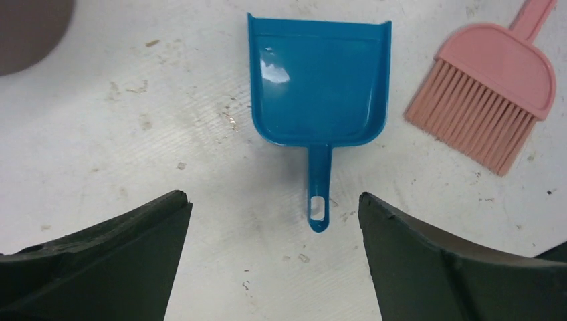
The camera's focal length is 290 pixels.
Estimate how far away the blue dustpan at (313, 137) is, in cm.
26.3
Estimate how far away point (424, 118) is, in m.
0.270
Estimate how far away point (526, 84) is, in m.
0.274
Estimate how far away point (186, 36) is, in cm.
25.2
